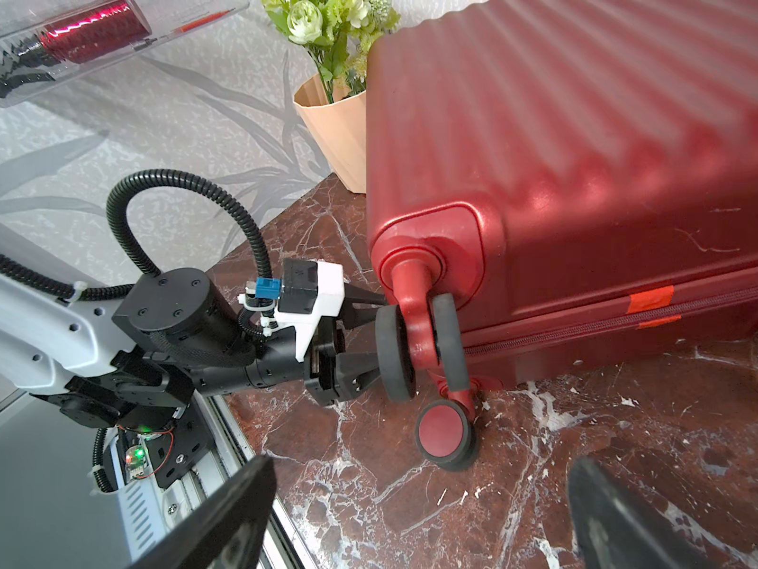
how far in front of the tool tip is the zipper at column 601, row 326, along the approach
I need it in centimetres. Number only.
15.2

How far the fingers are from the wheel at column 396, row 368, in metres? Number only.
0.078

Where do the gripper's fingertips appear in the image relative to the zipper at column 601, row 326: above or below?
below

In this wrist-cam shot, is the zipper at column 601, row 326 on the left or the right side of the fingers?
right

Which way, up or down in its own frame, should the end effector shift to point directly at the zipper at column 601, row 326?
down

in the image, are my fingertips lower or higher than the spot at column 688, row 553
higher

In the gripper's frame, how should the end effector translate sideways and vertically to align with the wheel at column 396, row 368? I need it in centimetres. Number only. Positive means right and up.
-1.3, -2.5

